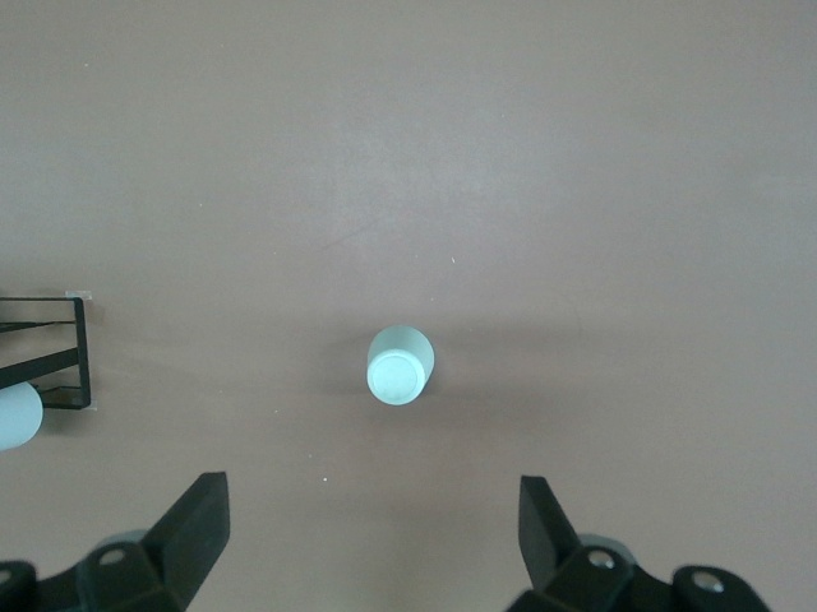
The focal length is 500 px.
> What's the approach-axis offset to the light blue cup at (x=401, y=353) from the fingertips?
The light blue cup at (x=401, y=353): 31.3 cm.
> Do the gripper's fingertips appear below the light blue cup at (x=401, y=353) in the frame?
Yes.
